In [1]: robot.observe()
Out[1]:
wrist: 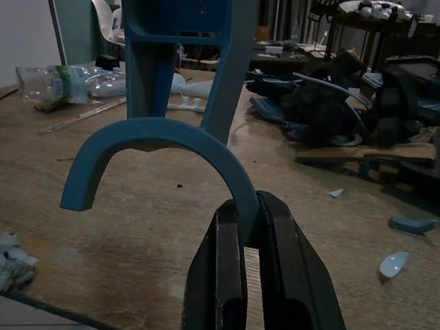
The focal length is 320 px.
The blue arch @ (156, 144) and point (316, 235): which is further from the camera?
point (316, 235)
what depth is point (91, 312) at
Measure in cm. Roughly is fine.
21
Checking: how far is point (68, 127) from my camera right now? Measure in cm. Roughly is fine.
48
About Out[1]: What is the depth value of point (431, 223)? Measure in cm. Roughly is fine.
28
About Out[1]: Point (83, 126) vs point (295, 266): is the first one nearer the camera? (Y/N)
N
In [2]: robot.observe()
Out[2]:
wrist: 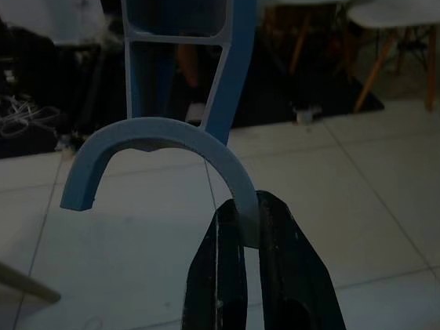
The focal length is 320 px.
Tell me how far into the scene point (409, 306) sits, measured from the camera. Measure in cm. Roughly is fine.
88
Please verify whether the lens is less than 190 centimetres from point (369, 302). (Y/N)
Y
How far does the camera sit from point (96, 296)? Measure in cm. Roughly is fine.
93
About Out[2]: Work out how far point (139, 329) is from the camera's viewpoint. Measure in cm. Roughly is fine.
87
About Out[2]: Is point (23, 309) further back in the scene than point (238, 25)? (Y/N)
Y
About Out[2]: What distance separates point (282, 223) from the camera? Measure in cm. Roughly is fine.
8
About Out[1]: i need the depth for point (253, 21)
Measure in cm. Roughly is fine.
11
